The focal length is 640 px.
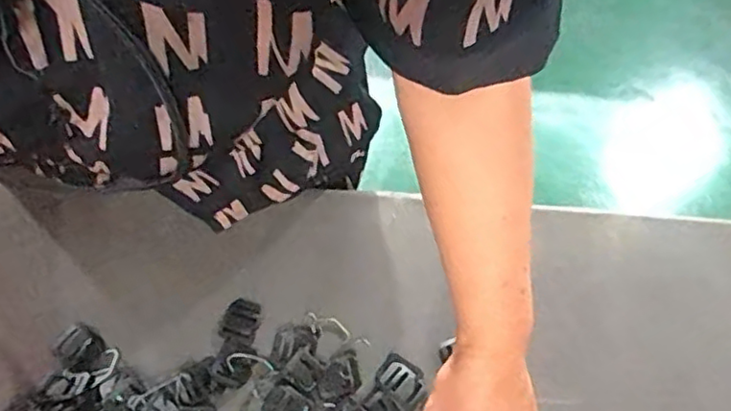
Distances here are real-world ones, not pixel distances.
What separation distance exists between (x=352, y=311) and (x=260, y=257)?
0.093m

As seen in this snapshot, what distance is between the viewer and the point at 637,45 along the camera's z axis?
1.626m

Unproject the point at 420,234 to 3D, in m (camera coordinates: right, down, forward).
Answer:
(0.050, 0.026, 0.577)

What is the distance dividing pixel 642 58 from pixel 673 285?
121.3 cm

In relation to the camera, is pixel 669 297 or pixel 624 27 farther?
pixel 624 27

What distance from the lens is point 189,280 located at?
53.9cm

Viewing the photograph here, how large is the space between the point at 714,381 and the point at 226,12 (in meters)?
0.488

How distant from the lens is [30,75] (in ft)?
0.895

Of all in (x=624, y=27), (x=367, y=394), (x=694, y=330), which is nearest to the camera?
(x=367, y=394)

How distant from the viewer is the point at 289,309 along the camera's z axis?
1.743 feet

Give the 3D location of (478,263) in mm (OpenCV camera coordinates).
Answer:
(71, 36, 404)

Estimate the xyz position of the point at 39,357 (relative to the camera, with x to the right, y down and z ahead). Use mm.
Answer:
(-258, 120, 509)

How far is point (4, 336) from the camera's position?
1.696ft

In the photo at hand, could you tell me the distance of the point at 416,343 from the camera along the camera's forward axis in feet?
1.720

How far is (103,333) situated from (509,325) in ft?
1.066

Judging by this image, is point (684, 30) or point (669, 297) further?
point (684, 30)

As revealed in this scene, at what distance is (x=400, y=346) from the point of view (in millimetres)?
521

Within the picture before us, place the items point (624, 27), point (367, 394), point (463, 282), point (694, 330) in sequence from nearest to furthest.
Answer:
1. point (463, 282)
2. point (367, 394)
3. point (694, 330)
4. point (624, 27)

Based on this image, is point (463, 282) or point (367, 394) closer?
point (463, 282)

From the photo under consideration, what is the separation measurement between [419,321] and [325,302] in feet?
0.262

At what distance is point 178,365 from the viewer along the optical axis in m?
0.506

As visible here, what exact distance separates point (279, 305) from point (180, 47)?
0.308 metres

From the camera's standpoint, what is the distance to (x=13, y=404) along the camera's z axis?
488 millimetres
